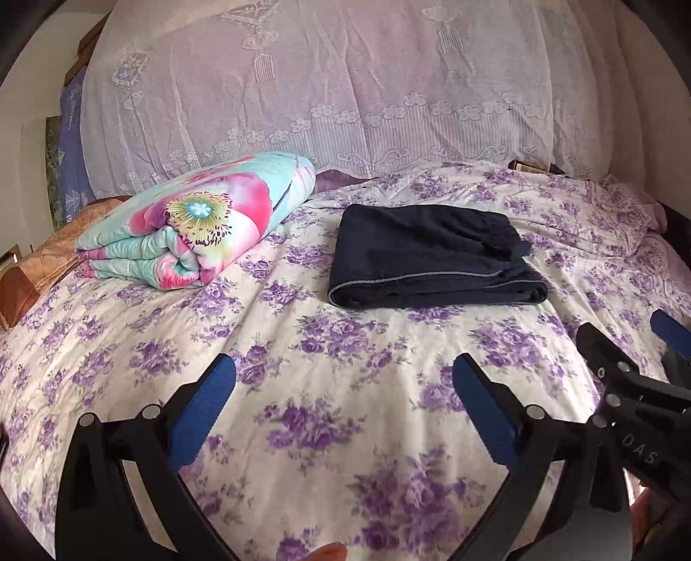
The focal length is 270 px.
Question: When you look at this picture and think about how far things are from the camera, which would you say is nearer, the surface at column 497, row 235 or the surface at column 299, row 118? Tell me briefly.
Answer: The surface at column 497, row 235.

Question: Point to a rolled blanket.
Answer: column 199, row 225

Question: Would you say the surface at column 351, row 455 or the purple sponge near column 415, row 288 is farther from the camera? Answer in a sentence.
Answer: I can't answer that: there isn't a purple sponge in the photo.

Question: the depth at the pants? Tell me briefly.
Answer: Around 301 mm.

